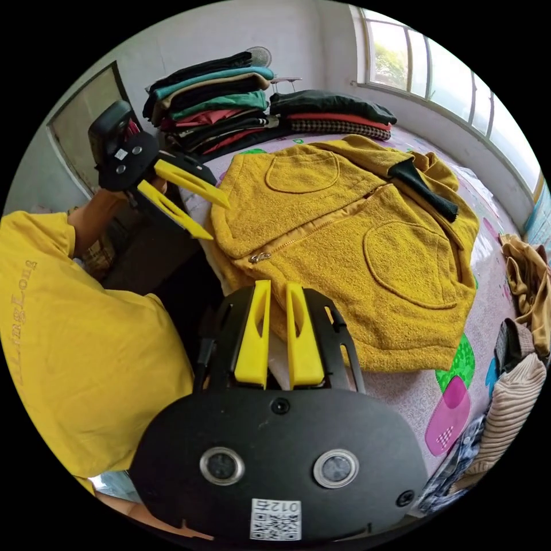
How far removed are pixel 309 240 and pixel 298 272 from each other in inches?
2.25

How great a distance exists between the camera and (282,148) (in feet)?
1.46

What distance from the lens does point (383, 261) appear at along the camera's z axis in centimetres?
20.7

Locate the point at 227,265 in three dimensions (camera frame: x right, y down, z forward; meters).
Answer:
(-0.067, -0.019, 0.213)

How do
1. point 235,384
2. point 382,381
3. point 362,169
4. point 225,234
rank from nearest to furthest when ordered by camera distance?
1. point 235,384
2. point 382,381
3. point 225,234
4. point 362,169

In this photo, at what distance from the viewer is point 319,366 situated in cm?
6.2

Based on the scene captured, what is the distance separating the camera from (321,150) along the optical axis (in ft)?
1.16

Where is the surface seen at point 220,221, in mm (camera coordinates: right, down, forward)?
(-89, -94, 242)

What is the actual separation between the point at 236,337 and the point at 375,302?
0.18m

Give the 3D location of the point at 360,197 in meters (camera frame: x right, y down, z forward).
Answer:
(0.172, -0.167, 0.275)

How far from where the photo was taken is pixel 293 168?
0.34 metres

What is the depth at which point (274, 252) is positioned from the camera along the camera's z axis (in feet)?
0.72

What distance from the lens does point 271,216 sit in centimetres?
25.3

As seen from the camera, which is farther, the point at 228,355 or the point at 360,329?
the point at 360,329

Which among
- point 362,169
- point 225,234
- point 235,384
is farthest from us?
point 362,169

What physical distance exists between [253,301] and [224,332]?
0.03m

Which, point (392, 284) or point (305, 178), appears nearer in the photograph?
point (392, 284)

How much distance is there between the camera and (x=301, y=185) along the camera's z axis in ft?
0.98

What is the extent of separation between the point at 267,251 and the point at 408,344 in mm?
217

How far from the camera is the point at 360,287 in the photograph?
18.9 cm

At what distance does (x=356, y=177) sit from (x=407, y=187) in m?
0.14

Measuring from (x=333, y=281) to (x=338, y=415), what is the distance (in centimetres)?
16.7

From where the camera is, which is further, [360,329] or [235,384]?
[360,329]
